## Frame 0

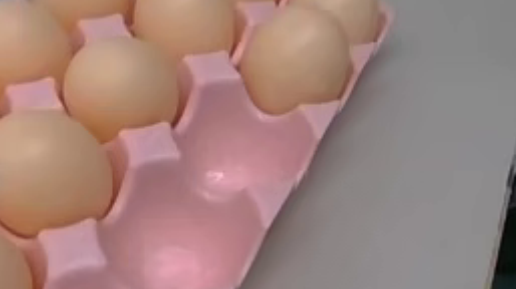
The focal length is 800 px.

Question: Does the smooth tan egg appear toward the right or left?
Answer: left

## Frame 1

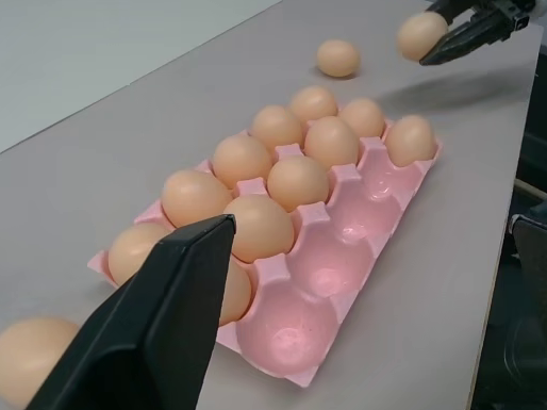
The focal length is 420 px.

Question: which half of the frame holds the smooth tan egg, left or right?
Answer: right

